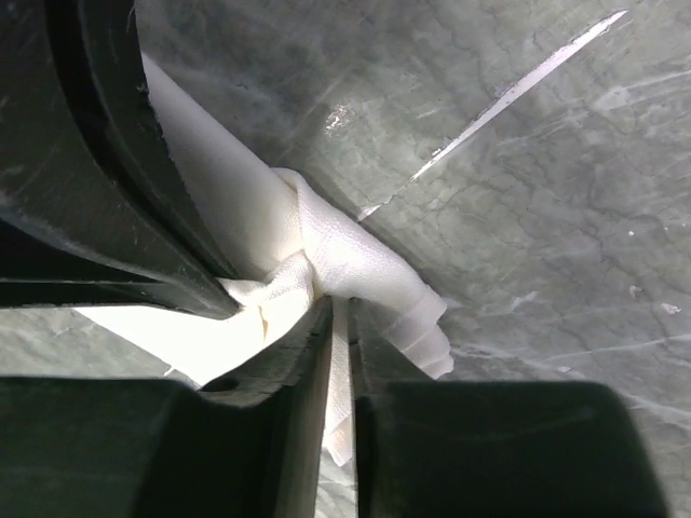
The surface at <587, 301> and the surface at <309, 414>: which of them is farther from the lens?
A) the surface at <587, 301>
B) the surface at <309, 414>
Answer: A
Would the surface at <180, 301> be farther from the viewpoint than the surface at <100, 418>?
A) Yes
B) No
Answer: A
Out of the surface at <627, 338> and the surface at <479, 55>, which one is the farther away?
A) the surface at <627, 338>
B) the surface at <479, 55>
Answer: A
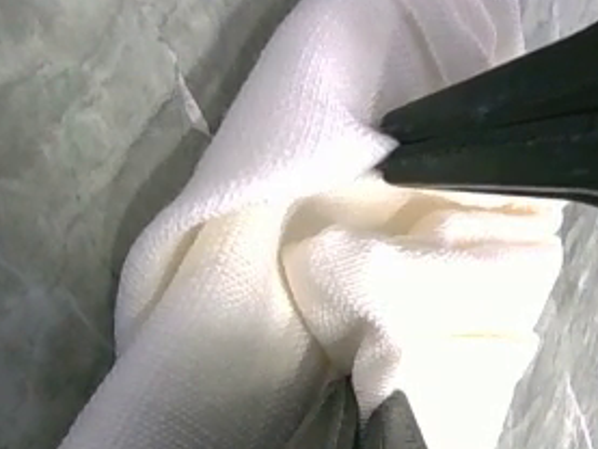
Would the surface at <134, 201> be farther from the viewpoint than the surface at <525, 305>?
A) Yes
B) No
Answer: B
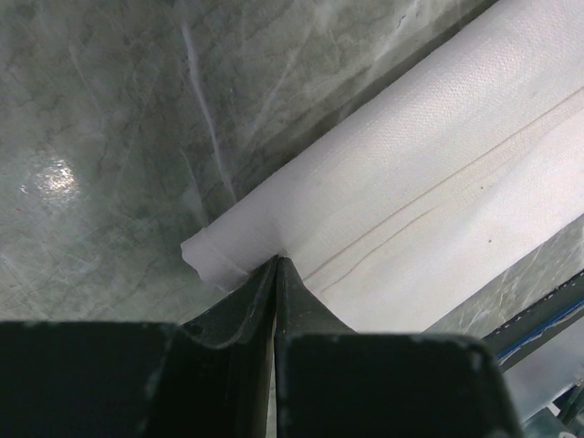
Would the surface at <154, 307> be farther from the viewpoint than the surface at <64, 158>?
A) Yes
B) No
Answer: A
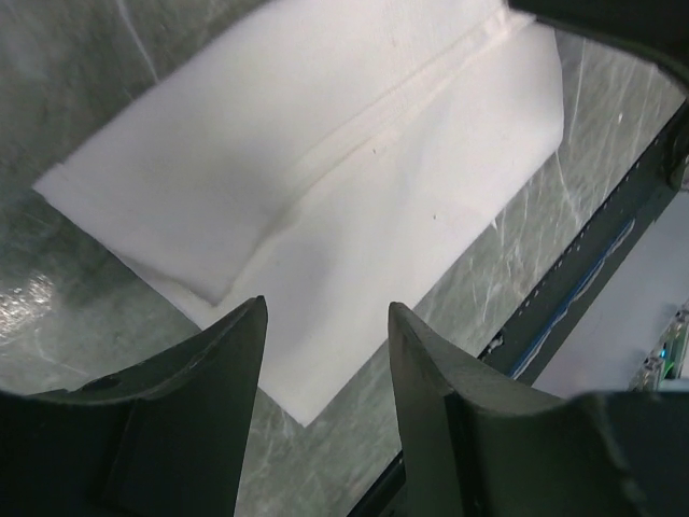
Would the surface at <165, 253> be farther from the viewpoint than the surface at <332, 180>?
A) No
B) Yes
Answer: A
